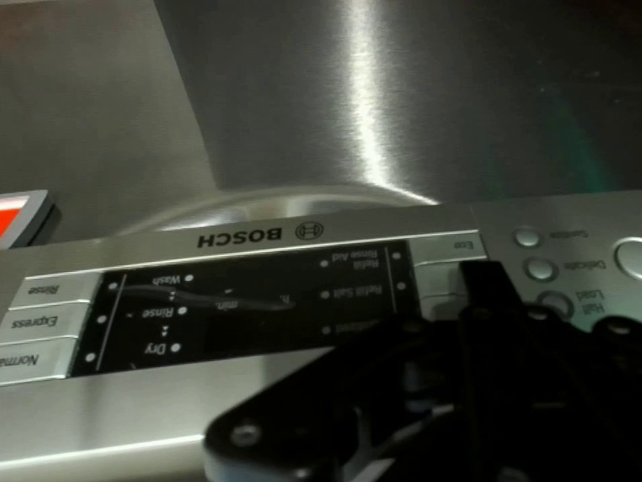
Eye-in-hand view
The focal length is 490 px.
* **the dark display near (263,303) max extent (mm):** 119
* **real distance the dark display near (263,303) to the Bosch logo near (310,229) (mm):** 39
